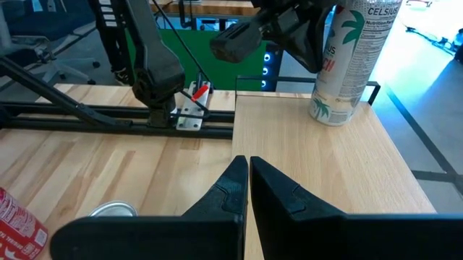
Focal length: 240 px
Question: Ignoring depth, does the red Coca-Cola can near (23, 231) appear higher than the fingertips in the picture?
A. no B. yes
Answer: A

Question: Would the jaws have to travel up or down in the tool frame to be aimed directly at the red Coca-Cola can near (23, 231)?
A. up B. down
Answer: B

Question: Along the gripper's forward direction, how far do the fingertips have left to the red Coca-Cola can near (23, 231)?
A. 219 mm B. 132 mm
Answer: B

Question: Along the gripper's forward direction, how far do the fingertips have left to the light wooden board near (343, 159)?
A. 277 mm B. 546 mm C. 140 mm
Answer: C

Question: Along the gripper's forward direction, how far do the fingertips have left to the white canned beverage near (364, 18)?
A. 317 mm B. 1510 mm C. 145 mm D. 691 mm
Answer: C

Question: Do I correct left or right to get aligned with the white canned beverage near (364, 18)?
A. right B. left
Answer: A

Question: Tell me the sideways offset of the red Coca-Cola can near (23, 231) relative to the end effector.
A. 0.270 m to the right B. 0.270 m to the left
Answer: B

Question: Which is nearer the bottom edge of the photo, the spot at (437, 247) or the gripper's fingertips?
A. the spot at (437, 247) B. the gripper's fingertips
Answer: A

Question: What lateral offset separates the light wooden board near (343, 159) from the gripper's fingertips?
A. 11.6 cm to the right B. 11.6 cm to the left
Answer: A

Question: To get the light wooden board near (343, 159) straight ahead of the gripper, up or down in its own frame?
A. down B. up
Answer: A

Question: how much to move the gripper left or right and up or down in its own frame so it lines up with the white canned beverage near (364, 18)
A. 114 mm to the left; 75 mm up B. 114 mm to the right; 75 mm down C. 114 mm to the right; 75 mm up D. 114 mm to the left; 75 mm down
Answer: C

